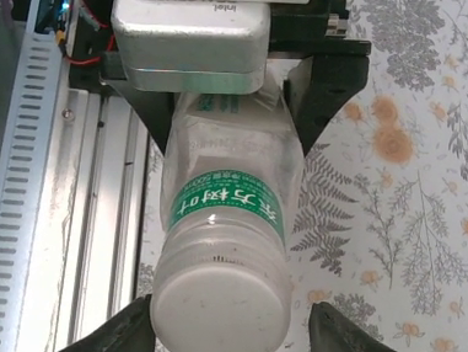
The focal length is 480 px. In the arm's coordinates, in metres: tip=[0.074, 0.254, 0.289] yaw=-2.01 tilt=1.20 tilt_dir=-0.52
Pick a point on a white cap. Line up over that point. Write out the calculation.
White cap: pixel (211, 307)
Going straight down, the gripper lands at: (232, 311)
Gap right in the image ~ -0.008 m
Gap up in the image ~ -0.002 m
Image right, in the arm's axes = (cos(yaw), sin(yaw)) = (cos(-2.01), sin(-2.01)) = (-0.425, -0.905)
Image up, in the arm's axes = (-sin(yaw), cos(yaw)) = (0.905, -0.425)
Move = gap right * image right + gap up * image up = -0.008 * (-0.425, -0.905) + (-0.002) * (0.905, -0.425) = (0.002, 0.008) m
Target = tip + move = (0.074, 0.254) + (0.002, 0.008) = (0.076, 0.262) m
Distance to move = sqrt(0.002**2 + 0.008**2) = 0.008 m
Lined up already (within 0.02 m)? 0.008 < 0.02, so yes
